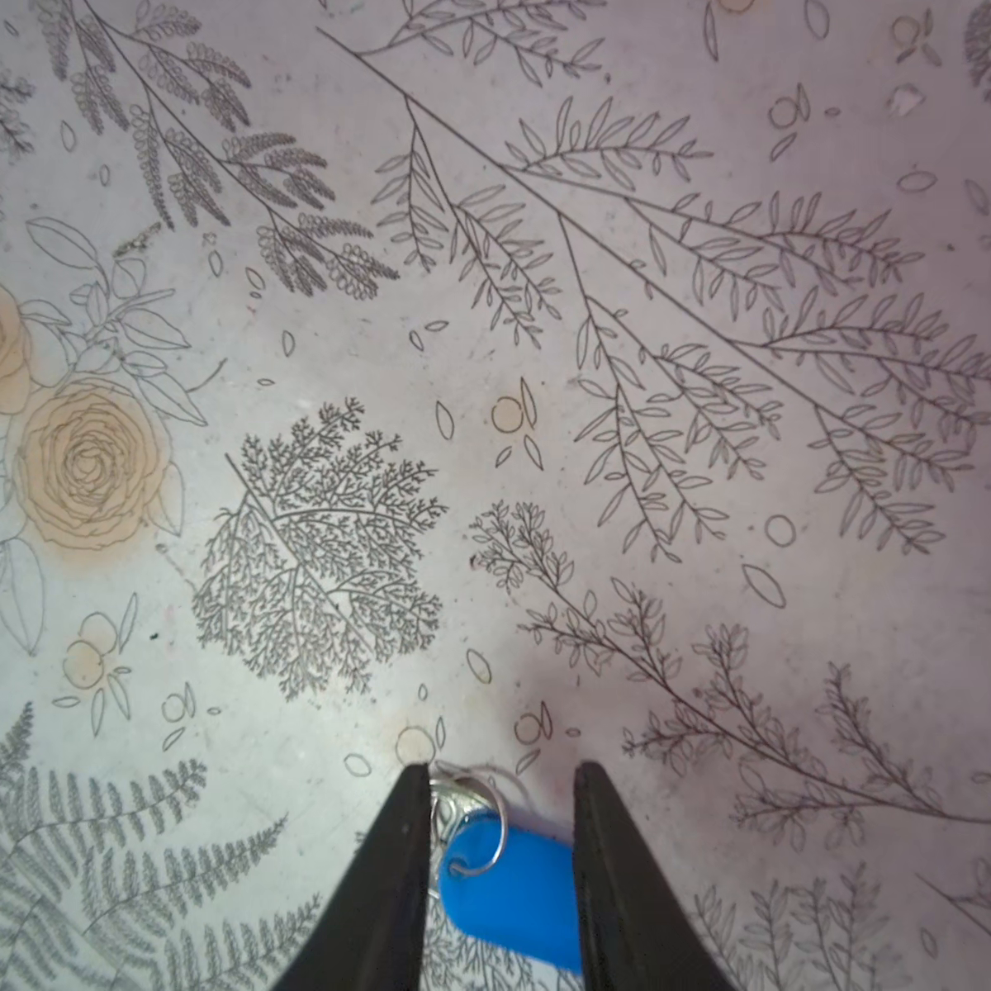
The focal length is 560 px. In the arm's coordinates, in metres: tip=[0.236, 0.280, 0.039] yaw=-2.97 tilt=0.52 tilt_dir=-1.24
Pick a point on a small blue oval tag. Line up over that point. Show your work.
Small blue oval tag: at (513, 876)
Going straight down, the gripper lands at: (508, 734)
Gap right in the picture ≈ 0.001 m
Gap up in the picture ≈ -0.027 m
Picture right, in the arm's axes = (cos(yaw), sin(yaw)) = (cos(-2.97), sin(-2.97)) = (-0.985, -0.171)
Picture up, in the arm's axes = (-sin(yaw), cos(yaw)) = (0.171, -0.985)
Move = gap right × picture right + gap up × picture up = 0.001 × (-0.985, -0.171) + (-0.027) × (0.171, -0.985) = (-0.006, 0.026) m
Target = tip + move = (0.236, 0.280) + (-0.006, 0.026) = (0.230, 0.306) m
Length of the move = √((-0.006)² + 0.026²) = 0.027 m
Lined up to begin with (within 0.02 m)? 0.027 ≥ 0.02, so no
